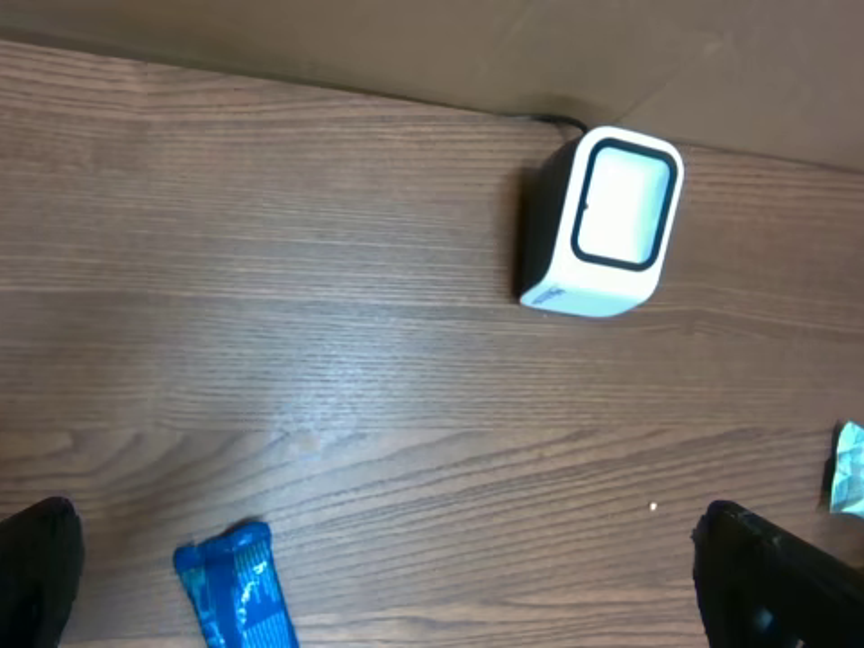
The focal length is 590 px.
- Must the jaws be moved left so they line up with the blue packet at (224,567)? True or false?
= True.
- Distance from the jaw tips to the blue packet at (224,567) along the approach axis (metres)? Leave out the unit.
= 0.182
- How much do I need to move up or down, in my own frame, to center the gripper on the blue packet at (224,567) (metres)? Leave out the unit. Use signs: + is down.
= 0.216
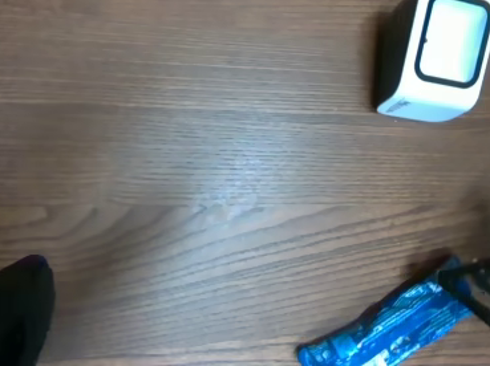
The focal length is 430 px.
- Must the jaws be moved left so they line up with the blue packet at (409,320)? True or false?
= False.
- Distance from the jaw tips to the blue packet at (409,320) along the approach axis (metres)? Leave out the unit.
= 0.221
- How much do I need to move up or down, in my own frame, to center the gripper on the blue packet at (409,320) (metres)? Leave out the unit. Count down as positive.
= 0.278
